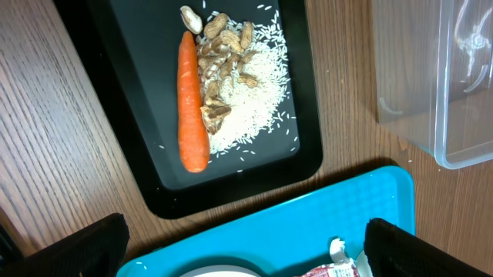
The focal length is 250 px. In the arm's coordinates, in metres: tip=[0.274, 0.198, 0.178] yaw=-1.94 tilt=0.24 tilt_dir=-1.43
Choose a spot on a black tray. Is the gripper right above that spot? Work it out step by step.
Black tray: at (125, 31)
Where the gripper would land: (212, 121)
Error right in the image ≈ -0.074 m
Error up in the image ≈ 0.080 m
Image right, in the arm's axes = (cos(yaw), sin(yaw)) = (cos(-1.94), sin(-1.94)) = (-0.361, -0.933)
Image up, in the arm's axes = (-sin(yaw), cos(yaw)) = (0.933, -0.361)
Move = error right × image right + error up × image up = -0.074 × (-0.361, -0.933) + 0.080 × (0.933, -0.361) = (0.101, 0.040) m
Goal = tip + move = (0.274, 0.198) + (0.101, 0.040) = (0.375, 0.238) m
Length of the move = √(0.101² + 0.040²) = 0.109 m
Lined up (within 0.02 m)? 0.109 ≥ 0.02, so no
